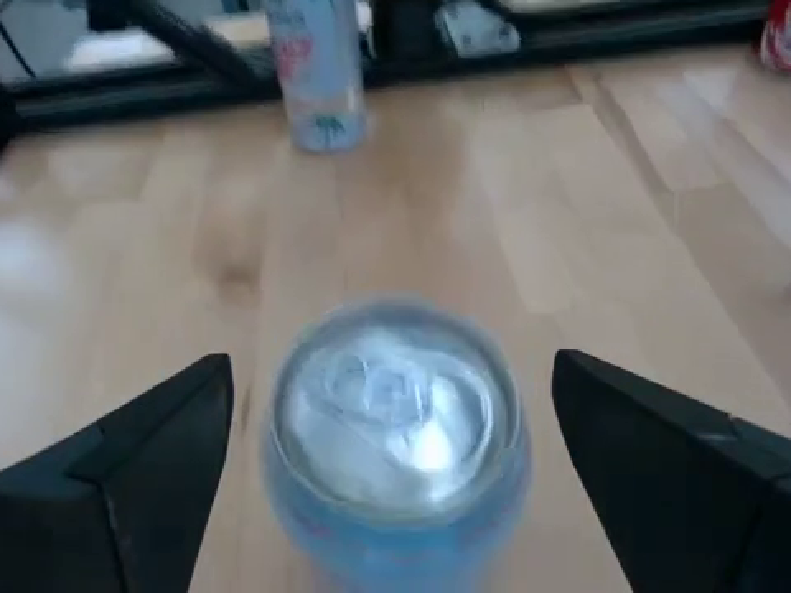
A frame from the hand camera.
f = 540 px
<question>Should you shift left or right to be lined up with the can at (315, 35)? Tell me briefly.</question>
<answer>From what I can see, left.</answer>
<question>I'm the arm. In my wrist camera, how far is the can at (315, 35) above or below where I'm pointing? No need to be exact. Tell me briefly.</question>
<answer>Moving 91 mm up aligns it.</answer>
<question>what's the forward distance to the can at (315, 35) from the fingertips along the tool axis
No need to be exact. Tell me briefly.</question>
<answer>Close to 263 mm.</answer>
